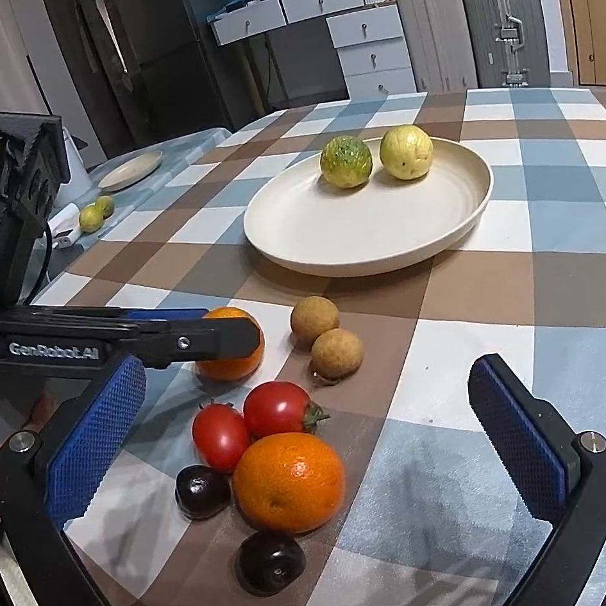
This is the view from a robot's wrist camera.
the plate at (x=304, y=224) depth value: 0.328 metres
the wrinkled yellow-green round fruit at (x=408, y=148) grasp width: 0.046 metres
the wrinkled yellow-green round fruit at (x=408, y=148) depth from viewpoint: 0.317 metres
